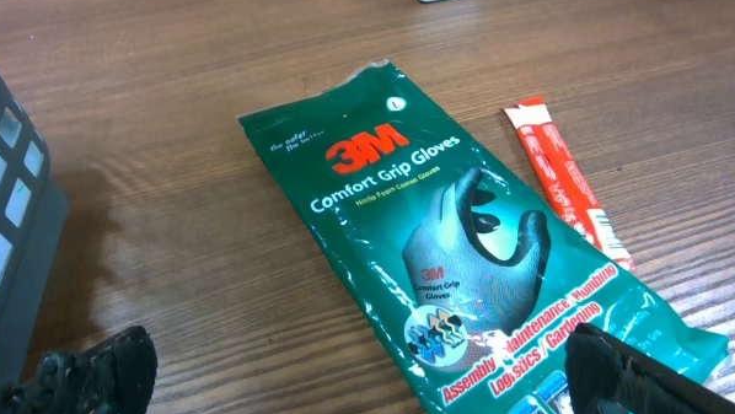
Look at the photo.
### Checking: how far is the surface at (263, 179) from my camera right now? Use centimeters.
28.6 cm

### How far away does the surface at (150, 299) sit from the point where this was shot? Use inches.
9.1 in

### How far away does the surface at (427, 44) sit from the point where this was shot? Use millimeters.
388 mm

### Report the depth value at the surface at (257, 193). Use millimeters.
278 mm

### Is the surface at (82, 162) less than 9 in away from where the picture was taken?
no

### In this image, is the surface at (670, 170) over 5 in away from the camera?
yes

